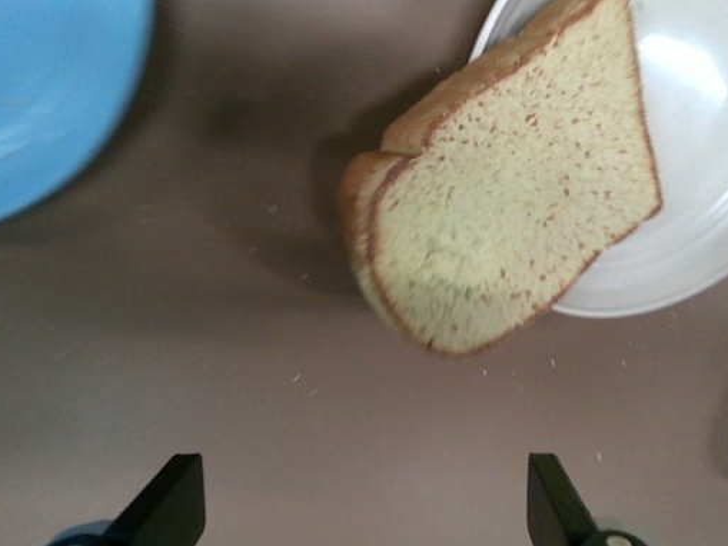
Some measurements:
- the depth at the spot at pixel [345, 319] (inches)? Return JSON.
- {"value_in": 10.9}
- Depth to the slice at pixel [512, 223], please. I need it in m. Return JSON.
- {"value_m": 0.215}
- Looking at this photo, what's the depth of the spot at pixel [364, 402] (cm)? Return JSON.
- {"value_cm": 30.8}
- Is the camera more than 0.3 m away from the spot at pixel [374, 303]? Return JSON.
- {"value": false}
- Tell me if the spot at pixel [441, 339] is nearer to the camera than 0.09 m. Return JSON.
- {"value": false}
